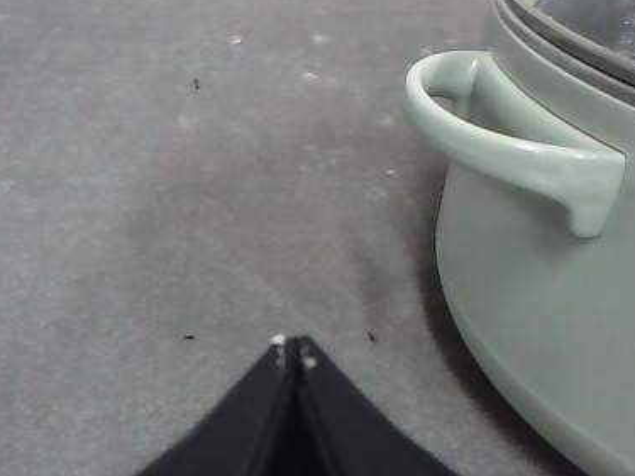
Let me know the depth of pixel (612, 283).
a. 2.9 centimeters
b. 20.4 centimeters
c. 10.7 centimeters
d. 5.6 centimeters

b. 20.4 centimeters

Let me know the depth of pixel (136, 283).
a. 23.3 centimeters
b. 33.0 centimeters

b. 33.0 centimeters

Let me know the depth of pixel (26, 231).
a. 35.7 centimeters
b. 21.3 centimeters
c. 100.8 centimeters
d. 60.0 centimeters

a. 35.7 centimeters

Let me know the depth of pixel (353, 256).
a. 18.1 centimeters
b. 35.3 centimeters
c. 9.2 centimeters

b. 35.3 centimeters

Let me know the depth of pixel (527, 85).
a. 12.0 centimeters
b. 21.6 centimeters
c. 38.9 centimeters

b. 21.6 centimeters

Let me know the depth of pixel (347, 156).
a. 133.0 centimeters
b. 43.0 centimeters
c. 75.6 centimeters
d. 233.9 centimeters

b. 43.0 centimeters

